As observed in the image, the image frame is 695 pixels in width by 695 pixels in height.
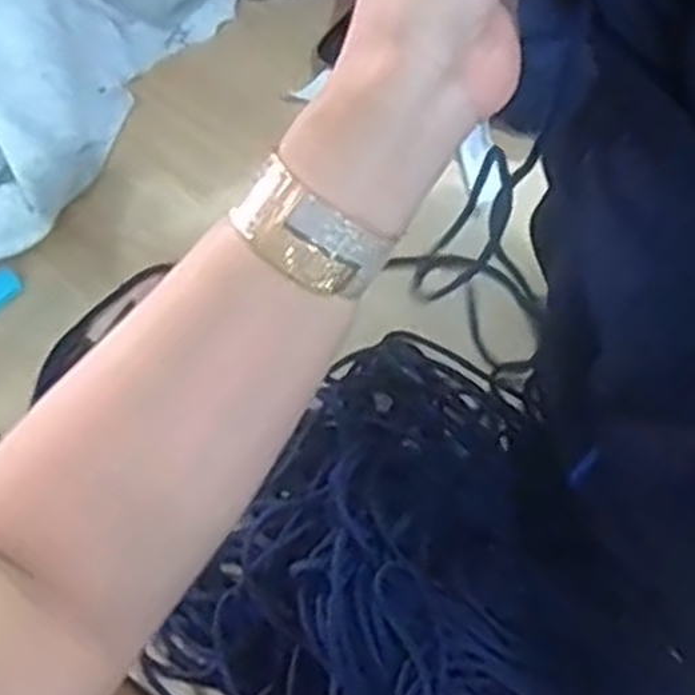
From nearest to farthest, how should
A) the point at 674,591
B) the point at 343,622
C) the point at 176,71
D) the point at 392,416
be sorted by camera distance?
the point at 343,622, the point at 674,591, the point at 392,416, the point at 176,71

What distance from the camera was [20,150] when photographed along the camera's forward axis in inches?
23.60

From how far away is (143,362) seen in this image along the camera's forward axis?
31.5cm

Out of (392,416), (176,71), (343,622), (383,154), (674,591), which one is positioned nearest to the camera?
(383,154)

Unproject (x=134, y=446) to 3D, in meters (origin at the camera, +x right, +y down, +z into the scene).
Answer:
(-0.066, 0.030, 0.315)

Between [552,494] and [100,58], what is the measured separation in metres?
0.395

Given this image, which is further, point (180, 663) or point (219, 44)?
point (219, 44)

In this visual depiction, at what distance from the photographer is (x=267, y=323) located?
0.307m

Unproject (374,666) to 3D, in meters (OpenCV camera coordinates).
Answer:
(0.012, 0.138, 0.439)

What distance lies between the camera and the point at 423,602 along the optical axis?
17.67 inches

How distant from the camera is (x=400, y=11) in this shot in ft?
0.887

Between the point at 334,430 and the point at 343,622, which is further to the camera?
the point at 334,430

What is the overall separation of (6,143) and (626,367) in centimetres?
40.9

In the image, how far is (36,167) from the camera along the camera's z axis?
0.593 meters

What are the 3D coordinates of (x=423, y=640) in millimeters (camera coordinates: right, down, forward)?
(34, 128, 439)

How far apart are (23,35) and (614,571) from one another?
18.13 inches

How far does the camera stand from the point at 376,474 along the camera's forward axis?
0.489 metres

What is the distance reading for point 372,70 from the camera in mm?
278

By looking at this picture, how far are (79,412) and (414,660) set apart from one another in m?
0.196

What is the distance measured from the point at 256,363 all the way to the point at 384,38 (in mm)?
107

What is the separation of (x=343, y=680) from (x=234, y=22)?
1.433 ft

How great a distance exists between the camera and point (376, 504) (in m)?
0.481

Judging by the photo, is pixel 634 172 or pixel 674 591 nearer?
pixel 634 172
